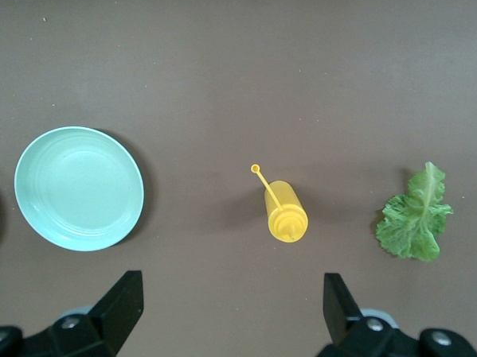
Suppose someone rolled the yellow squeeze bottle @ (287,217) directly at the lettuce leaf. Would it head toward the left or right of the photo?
right
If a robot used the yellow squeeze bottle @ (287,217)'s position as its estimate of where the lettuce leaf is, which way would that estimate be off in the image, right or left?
left
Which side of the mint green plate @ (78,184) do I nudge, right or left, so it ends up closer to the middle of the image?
left
